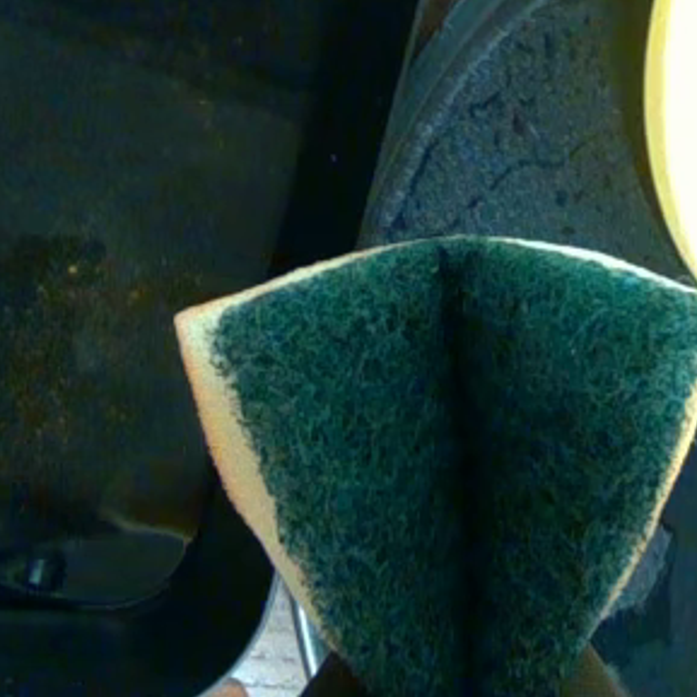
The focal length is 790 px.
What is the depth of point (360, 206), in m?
0.166
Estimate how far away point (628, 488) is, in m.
0.072
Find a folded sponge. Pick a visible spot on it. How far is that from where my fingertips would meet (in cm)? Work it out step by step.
Where the fingertips would meet: at (450, 618), depth: about 9.5 cm
Folded sponge: at (454, 461), depth: about 7.8 cm
Ahead = object depth - fingertip depth = 7.8 - 9.5 = -1.7 cm
Right of the fingertips: about 0.1 cm
Down from the fingertips: about -2.2 cm
Straight-line distance = sqrt(ahead^2 + right^2 + down^2) = sqrt((-1.7)^2 + 0.1^2 + (-2.2)^2) = 2.8 cm
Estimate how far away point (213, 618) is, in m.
0.160
